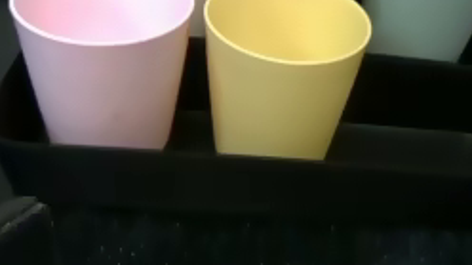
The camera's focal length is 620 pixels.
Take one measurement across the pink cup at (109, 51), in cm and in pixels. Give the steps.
Physical span ≈ 6.4 cm
Opposite edges: (22, 47), (184, 56)
Apparent span = √((184 - 22)² + (56 - 47)²) = 162 px
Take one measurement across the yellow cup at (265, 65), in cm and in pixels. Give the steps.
Physical span ≈ 6.3 cm
Opposite edges: (208, 62), (356, 71)
Apparent span = √((356 - 208)² + (71 - 62)²) = 148 px
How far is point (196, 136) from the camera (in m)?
0.33
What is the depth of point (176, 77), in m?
0.28
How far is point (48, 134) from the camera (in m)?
0.30
